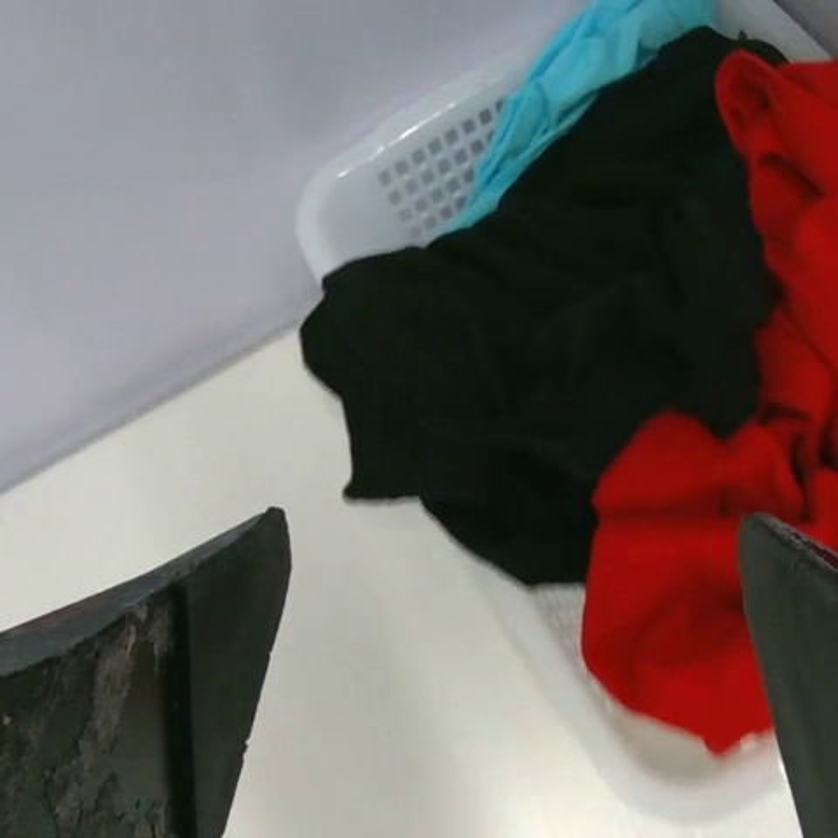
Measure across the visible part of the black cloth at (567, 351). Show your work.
Real size ≈ 19.7 cm
Edge pixels: (352, 497), (753, 226)
Apparent size = √((753 − 352)² + (497 − 226)²) = 484 px
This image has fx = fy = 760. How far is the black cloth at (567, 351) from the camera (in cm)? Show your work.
Depth = focal length × real size ÷ apparent size = 760 × 19.7 ÷ 484 = 30.9 cm
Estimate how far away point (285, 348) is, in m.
0.474
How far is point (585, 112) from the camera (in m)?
0.374
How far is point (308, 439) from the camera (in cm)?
45.4
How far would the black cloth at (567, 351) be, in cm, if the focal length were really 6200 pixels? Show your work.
Depth = focal length × real size ÷ apparent size = 6200 × 19.7 ÷ 484 = 252.4 cm
